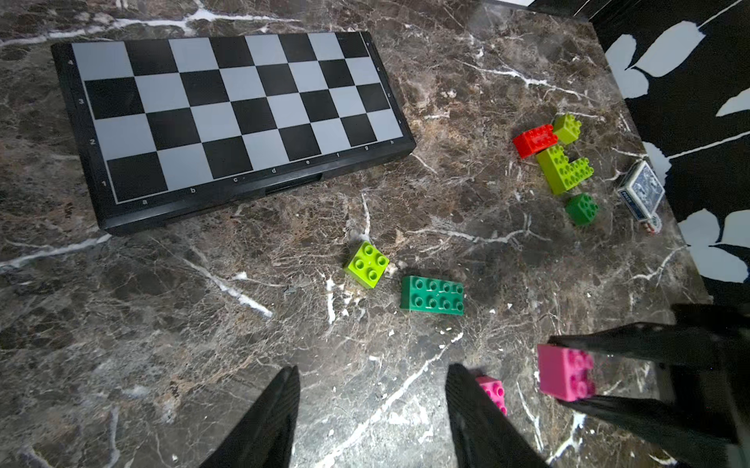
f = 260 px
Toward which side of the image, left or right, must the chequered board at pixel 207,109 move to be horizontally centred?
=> right
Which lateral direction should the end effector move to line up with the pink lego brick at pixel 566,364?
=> right
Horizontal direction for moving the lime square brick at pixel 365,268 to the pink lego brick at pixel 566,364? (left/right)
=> right
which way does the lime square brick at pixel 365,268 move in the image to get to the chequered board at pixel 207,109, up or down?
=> up
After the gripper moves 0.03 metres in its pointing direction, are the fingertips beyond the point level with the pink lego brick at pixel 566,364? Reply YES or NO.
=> NO
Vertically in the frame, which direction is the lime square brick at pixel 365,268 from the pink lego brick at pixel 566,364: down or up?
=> up
